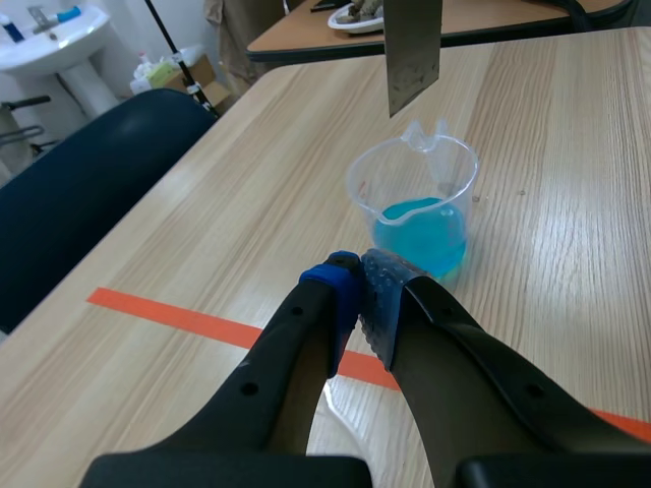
- Estimate the camera's range to the white sink located at (51,41). Measure in centimeters.
- Approximately 189.8 centimetres.
- Report the point-to-point distance between the white sink located at (51,41) and the spot at (180,100). Measure in centimeters.
- It comes to 181.8 centimetres.
- Which object lies further away from the lens, the spot at (393,352) or the grey metal plate located at (412,51)?
- The grey metal plate located at (412,51) is the farther one.
- Next, the distance between the spot at (359,377) and the grey metal plate located at (412,51). Measure in centimeters.
- Approximately 20.8 centimetres.
- Does the spot at (116,266) lie beyond 30 centimetres of the camera?
- Yes
